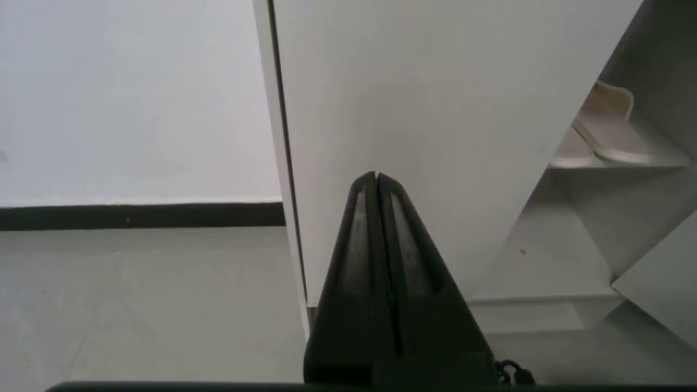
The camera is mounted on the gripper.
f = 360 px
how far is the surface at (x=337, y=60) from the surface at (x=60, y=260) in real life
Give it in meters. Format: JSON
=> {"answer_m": 0.72}
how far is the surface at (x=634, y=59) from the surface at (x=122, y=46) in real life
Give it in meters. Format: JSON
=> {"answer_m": 0.69}
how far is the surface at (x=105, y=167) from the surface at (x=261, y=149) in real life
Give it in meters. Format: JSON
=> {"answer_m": 0.28}
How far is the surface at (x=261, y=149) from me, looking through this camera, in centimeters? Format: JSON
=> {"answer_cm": 60}
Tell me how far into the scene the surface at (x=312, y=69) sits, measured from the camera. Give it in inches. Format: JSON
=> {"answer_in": 9}
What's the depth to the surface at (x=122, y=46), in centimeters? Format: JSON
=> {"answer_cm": 47}
